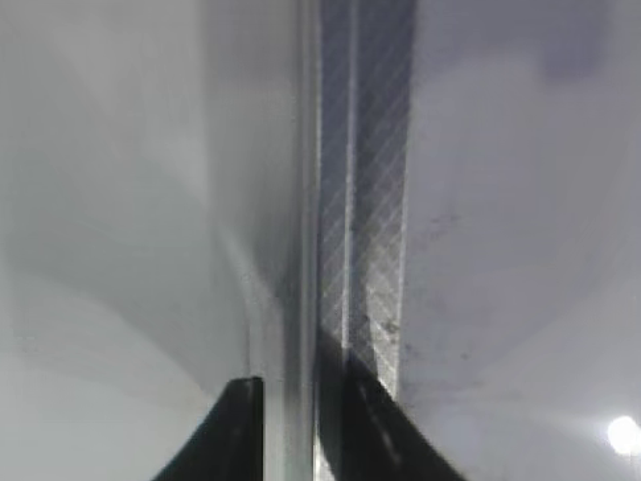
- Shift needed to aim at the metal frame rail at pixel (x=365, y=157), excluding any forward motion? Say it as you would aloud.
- one centimetre right, five centimetres up
